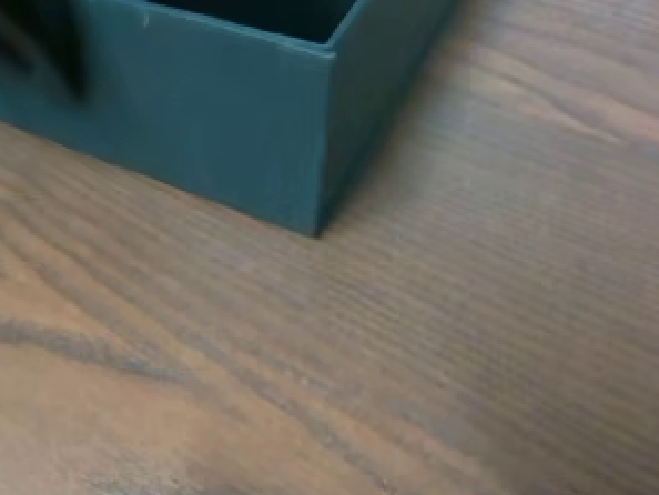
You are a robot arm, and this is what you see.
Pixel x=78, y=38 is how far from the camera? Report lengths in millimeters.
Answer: 235 mm.
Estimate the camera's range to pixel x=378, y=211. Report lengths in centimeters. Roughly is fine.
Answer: 27 cm.
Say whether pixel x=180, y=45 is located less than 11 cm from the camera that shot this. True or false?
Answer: False.
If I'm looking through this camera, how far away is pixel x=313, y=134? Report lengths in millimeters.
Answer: 230 mm.
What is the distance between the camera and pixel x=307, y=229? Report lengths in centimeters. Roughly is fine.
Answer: 26 cm.
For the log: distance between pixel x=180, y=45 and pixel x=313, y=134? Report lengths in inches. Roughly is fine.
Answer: 2 in.
